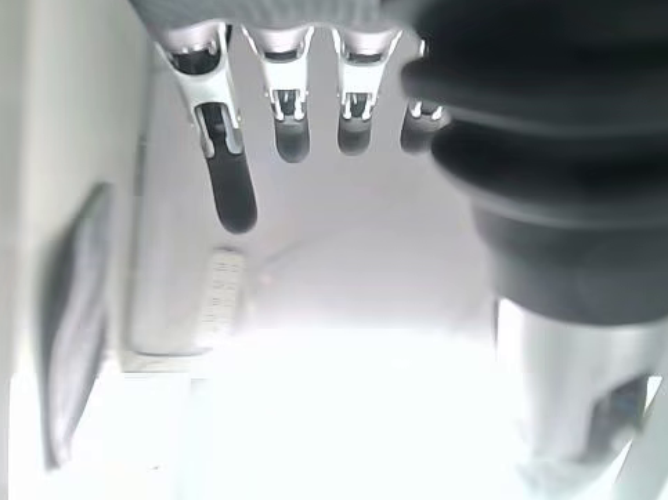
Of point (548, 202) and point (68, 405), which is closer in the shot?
point (548, 202)

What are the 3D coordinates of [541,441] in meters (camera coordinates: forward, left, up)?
(0.080, -0.039, -0.036)

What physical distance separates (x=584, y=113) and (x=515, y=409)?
2.05 inches

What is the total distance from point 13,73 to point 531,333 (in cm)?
30.5

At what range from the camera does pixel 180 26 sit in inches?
3.33

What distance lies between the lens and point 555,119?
51 mm

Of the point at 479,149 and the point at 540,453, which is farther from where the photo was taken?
the point at 540,453

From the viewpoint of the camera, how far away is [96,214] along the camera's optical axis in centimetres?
43.4

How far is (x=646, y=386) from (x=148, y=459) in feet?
3.223

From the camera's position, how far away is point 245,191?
0.461 feet

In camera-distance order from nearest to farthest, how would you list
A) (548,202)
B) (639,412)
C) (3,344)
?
(548,202) → (639,412) → (3,344)

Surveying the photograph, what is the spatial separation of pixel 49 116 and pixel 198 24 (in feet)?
0.892

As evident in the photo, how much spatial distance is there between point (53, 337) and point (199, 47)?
0.339 m

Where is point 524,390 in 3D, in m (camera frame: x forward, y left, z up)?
(0.075, -0.034, -0.025)

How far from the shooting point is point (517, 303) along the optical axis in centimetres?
6.9

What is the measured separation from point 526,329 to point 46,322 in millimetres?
377

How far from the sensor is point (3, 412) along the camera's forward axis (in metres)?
0.315

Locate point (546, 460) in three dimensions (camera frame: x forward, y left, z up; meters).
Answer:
(0.086, -0.043, -0.042)

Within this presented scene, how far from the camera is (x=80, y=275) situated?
40.5 centimetres

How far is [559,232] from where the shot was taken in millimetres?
58

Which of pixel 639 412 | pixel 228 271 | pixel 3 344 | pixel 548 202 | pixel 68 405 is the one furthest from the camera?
pixel 228 271

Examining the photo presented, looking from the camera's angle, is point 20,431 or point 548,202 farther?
point 20,431

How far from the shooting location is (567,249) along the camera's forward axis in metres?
0.059
